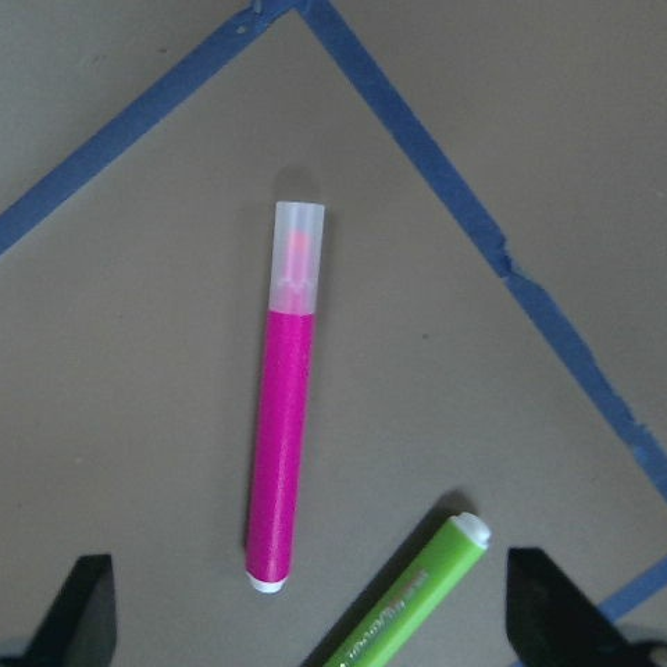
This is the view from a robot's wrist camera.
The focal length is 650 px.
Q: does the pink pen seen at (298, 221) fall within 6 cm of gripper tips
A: no
